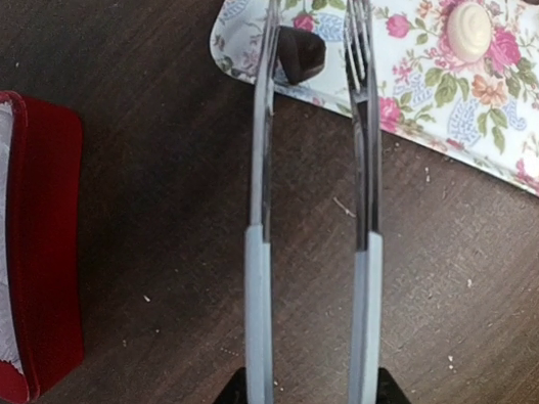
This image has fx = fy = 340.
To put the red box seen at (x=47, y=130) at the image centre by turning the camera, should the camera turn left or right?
Left.
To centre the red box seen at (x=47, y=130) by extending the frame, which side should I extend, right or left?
Left.
